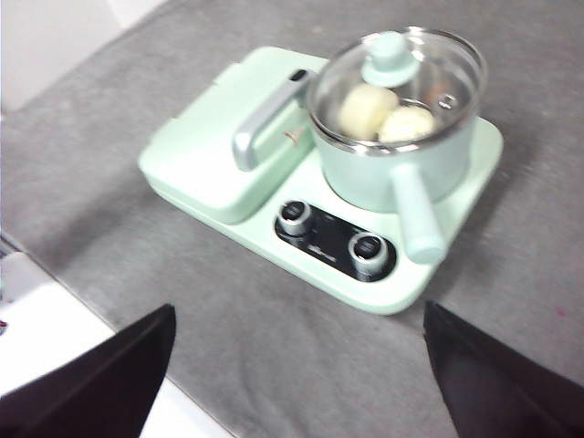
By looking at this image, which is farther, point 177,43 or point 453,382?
point 177,43

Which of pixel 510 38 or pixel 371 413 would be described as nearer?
pixel 371 413

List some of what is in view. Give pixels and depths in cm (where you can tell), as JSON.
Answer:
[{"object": "glass lid", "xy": [429, 64]}, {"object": "grey counter", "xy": [275, 338], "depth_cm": 40.8}, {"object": "small steamer", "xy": [394, 137]}]

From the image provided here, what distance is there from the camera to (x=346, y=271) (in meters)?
0.373

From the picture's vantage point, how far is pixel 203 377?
15.77 inches

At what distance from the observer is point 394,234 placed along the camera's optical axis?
1.270 ft

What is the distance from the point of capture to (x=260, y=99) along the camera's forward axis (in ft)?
1.614

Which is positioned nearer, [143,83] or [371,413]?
[371,413]

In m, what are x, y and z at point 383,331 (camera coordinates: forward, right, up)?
(0.391, 0.080, -0.108)

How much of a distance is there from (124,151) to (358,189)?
419mm

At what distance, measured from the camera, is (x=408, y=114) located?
38.2cm

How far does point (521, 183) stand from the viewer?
0.458m

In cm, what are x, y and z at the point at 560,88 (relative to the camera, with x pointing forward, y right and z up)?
(53.1, 33.6, 16.6)

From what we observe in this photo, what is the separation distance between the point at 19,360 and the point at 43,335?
0.034 metres

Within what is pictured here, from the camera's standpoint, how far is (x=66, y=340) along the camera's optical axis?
1.498 ft

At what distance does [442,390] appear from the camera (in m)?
0.110

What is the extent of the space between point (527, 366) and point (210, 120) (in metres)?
0.457

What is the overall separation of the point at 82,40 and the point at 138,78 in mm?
783
